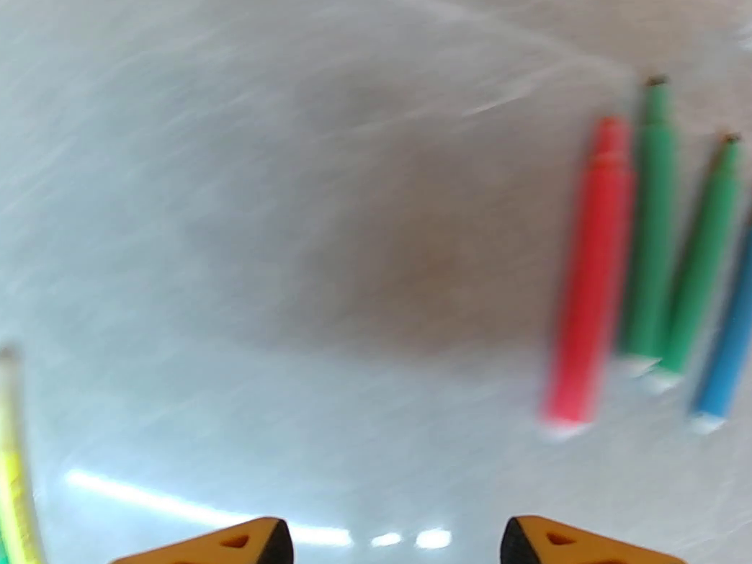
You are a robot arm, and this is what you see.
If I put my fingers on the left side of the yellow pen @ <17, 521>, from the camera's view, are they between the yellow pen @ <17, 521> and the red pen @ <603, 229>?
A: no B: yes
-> A: no
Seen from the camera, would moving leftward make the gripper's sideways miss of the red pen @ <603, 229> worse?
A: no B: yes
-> B: yes
